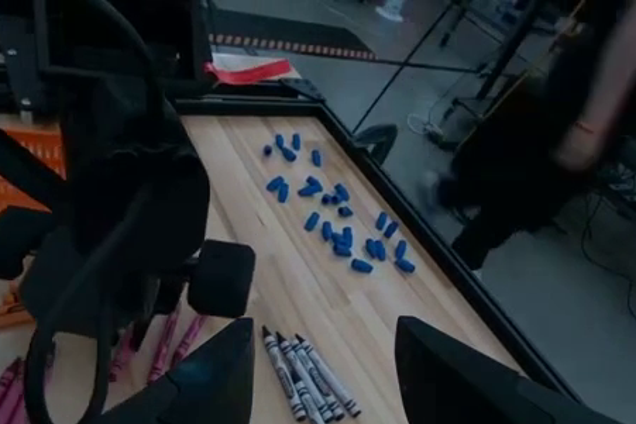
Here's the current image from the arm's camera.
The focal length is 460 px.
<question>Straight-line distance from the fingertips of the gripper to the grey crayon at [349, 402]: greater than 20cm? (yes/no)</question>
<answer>Yes.</answer>
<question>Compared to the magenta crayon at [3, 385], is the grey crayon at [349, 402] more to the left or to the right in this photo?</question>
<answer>right</answer>
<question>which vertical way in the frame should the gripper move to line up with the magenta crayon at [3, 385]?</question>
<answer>down</answer>
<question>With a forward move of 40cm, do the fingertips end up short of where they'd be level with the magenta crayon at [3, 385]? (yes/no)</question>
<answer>No.</answer>
